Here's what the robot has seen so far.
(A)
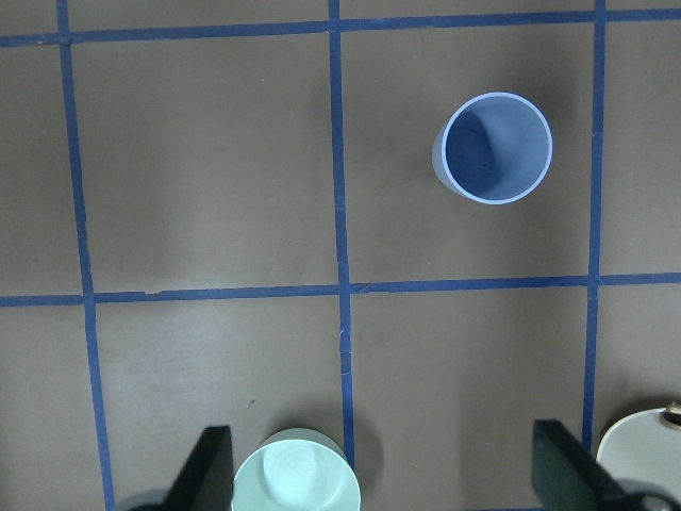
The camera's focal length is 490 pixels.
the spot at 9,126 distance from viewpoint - 44.9 cm
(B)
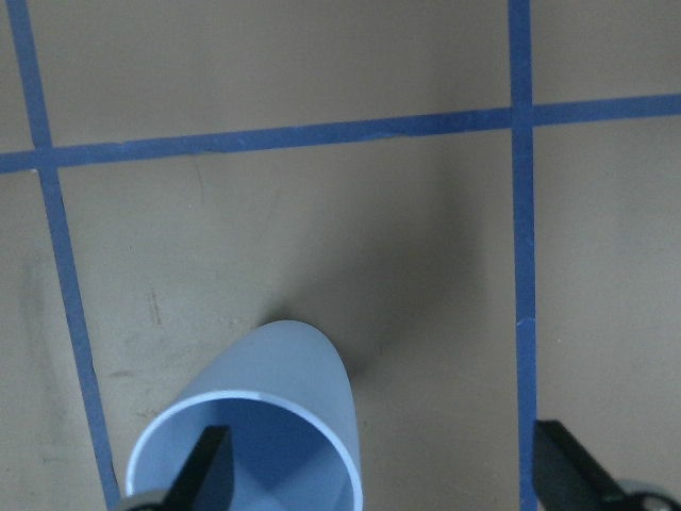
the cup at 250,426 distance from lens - 24.0 cm
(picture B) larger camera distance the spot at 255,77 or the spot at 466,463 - the spot at 466,463
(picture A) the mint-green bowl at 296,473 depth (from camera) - 49.3 cm
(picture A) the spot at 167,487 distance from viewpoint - 49.8 cm
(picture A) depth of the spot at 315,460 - 49.0 cm
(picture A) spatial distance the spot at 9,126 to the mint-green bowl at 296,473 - 42.5 cm
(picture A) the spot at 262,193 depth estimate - 45.7 cm
